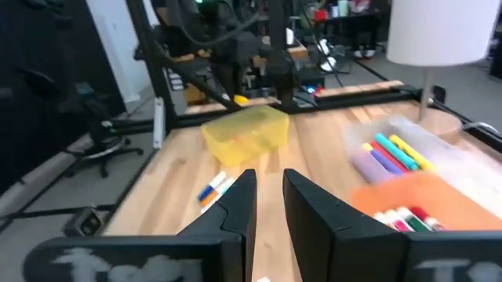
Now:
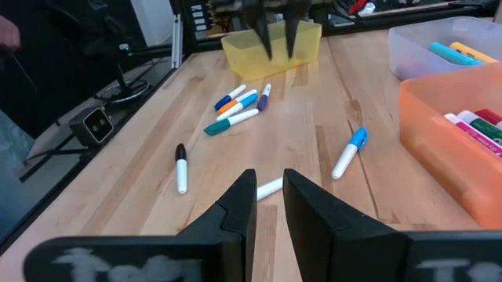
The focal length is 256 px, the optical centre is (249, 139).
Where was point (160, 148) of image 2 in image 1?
hidden
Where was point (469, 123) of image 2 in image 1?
[406, 221]
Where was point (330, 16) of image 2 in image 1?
[295, 98]
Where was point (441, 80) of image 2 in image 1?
[380, 187]
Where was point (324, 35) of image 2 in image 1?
[291, 115]
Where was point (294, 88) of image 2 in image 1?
[267, 174]
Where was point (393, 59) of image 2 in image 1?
[347, 152]
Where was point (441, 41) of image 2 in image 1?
[383, 132]
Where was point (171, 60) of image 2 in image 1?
[153, 138]
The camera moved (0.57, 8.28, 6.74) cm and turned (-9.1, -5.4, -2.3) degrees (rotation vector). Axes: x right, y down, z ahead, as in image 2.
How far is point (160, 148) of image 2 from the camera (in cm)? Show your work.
In image 1: hidden, so can't triangulate
Depth ~ 36.1 cm
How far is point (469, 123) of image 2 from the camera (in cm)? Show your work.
In image 1: (406, 221)
Lens distortion: small
Without the rotation = (406, 221) rotated by (9.1, 5.4, 2.3) degrees = (431, 188)
Disparity in y = 188 - 123 = 65 px
Pixels from centre = 188 - 139 = 49 px
Depth = (focal length * move down - pixels from centre * move ahead) / disparity = (256 * 8.28 - 49 * 6.74) / 65 = (2119.68 - 330.26) / 65 = 1789.42 / 65 = 27.5 cm
